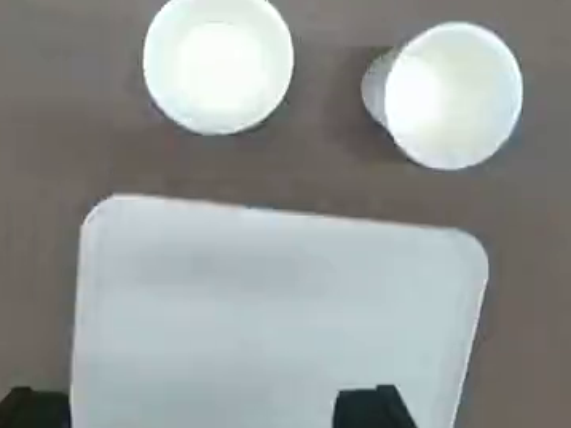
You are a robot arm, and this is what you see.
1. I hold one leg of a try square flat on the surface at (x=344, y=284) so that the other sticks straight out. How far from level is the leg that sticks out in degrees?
90°
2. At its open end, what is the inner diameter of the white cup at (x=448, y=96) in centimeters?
7.1 cm
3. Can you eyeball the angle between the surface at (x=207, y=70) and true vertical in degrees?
89°
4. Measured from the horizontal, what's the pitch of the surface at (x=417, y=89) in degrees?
3°
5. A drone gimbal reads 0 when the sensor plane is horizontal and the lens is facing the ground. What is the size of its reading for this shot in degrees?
15°
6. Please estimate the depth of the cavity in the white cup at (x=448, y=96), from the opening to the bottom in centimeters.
10.4 cm
